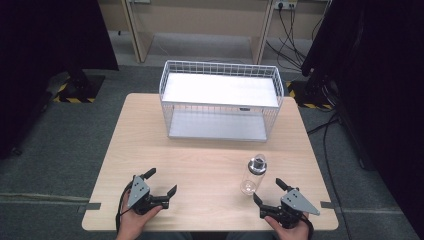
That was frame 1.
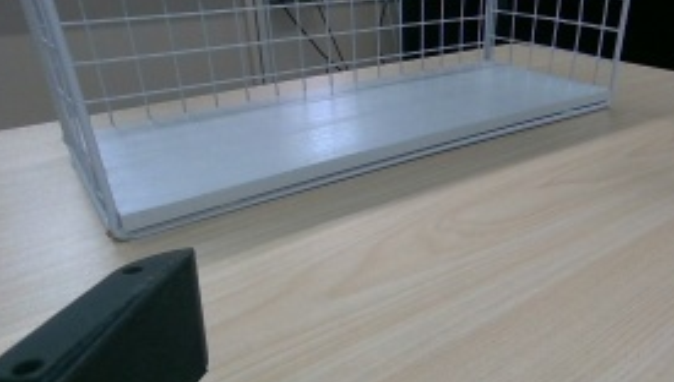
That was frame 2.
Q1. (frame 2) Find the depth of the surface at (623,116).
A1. 42.1 cm

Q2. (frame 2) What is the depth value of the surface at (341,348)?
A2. 19.4 cm

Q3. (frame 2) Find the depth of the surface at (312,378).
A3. 18.2 cm

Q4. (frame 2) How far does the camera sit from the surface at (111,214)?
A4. 27.3 cm

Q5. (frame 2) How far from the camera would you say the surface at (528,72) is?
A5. 54.0 cm

